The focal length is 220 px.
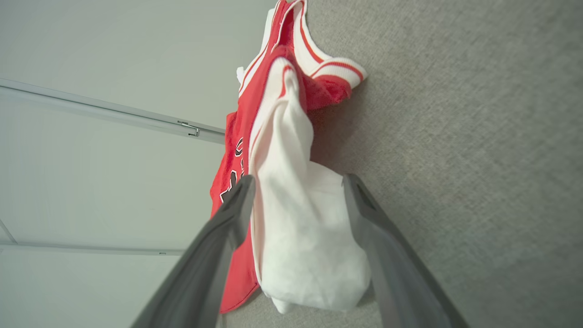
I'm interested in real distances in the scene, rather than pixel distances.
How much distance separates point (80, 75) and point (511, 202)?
2.728 feet

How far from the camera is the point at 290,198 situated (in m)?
0.108

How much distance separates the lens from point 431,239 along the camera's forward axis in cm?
9.7

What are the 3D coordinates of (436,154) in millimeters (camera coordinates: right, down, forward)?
(64, -4, 98)

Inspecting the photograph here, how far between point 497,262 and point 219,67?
736mm

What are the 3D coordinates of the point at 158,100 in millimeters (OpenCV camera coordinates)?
(-406, -189, 683)

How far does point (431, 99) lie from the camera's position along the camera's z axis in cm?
10.1

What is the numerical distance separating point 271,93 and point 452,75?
0.089m

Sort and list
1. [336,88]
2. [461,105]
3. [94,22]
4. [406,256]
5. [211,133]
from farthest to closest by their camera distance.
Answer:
[211,133], [94,22], [336,88], [461,105], [406,256]

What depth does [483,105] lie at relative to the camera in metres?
0.085

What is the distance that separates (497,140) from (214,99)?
768 mm

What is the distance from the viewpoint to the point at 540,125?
7.1cm

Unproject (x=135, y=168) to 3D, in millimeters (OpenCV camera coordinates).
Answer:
(-561, 22, 803)

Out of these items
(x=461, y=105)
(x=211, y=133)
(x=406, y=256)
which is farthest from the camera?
(x=211, y=133)

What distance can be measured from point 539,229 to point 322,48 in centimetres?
16.5

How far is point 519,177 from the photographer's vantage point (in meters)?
0.075

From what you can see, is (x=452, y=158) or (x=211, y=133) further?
(x=211, y=133)

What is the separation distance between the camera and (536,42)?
2.85 inches

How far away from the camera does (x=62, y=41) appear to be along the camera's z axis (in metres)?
0.501

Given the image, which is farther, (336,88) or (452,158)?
(336,88)

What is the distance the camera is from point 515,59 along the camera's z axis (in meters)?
0.077

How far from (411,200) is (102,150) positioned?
91.0 cm

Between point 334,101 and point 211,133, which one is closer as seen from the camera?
point 334,101
